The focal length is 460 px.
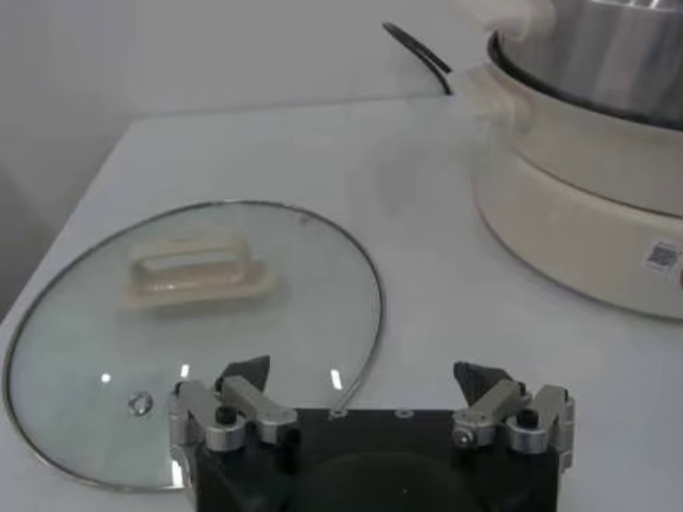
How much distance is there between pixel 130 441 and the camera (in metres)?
0.275

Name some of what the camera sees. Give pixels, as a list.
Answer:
- round glass lid [184,334]

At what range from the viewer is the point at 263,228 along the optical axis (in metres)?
0.434

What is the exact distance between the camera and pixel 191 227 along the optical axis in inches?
17.09

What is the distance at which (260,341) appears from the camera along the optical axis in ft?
1.096

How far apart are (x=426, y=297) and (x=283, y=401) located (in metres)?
0.142

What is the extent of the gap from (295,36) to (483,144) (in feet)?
0.917

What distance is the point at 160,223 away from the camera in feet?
1.454

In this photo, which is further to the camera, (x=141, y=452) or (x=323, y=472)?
(x=141, y=452)

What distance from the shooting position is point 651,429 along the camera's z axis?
0.279 m

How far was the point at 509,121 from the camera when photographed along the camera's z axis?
12.96 inches

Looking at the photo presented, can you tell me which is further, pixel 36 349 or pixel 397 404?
pixel 36 349

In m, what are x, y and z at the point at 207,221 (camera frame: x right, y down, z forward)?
(-0.129, -0.033, 0.442)

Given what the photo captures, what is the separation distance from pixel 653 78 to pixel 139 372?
365mm

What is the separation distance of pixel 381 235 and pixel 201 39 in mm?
373

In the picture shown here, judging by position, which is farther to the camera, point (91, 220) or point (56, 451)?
point (91, 220)

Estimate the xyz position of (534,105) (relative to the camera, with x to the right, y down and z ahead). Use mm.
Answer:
(132, -103, 313)

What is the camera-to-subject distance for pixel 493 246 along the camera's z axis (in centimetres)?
41.3
